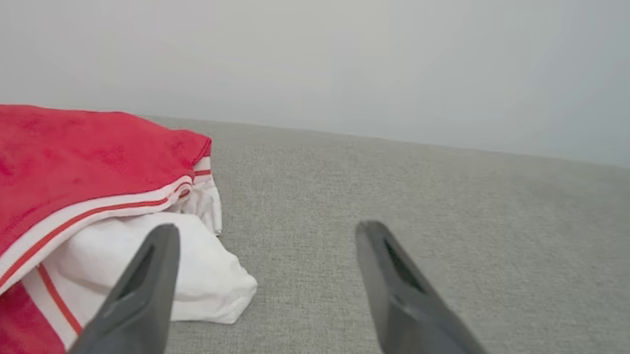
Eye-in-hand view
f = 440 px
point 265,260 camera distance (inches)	11.0
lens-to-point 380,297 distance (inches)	3.4
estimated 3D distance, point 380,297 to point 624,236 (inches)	13.8
